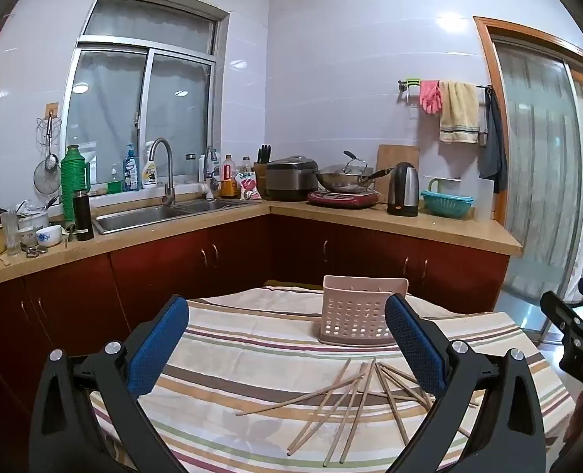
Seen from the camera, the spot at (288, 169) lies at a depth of 1.2 m.
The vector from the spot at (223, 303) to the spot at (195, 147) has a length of 1.3 m.
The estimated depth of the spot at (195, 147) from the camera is 1.5 m.
